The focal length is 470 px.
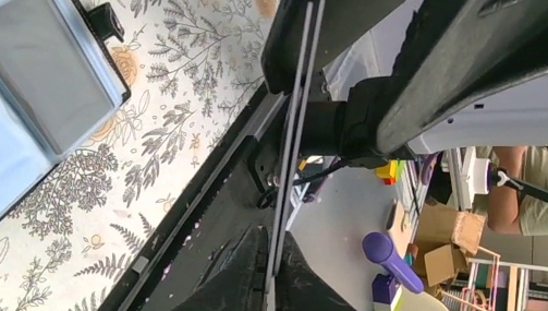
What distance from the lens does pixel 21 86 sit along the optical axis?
27.0cm

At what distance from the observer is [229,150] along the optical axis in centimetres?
46.2

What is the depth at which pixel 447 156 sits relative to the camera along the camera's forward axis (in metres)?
1.39

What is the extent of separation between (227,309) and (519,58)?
0.10 metres

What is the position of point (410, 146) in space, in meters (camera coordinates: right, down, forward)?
(0.135, -0.008, 0.464)

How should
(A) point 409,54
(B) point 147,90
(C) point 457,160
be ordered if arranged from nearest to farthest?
(A) point 409,54, (B) point 147,90, (C) point 457,160

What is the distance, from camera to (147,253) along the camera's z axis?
0.37 meters

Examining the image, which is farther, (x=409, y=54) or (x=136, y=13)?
(x=136, y=13)

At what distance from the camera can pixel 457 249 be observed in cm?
324.7

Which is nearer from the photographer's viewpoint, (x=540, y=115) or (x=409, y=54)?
(x=409, y=54)

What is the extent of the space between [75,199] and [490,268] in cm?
440.6

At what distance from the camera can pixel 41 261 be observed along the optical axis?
0.958 feet

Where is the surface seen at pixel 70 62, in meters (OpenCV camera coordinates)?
(-0.128, -0.058, 0.297)

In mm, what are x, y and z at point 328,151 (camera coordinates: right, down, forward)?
(60, -4, 520)

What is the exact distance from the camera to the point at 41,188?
293 mm

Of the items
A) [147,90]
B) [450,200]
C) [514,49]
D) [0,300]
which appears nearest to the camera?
[514,49]

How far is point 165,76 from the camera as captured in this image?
38.5 cm

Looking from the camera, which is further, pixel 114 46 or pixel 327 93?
pixel 327 93

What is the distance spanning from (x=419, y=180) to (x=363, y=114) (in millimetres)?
673

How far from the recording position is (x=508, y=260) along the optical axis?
420.7 centimetres

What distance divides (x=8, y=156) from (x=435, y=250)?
128.31 inches

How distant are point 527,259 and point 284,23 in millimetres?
4749

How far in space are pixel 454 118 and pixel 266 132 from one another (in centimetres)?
19.1
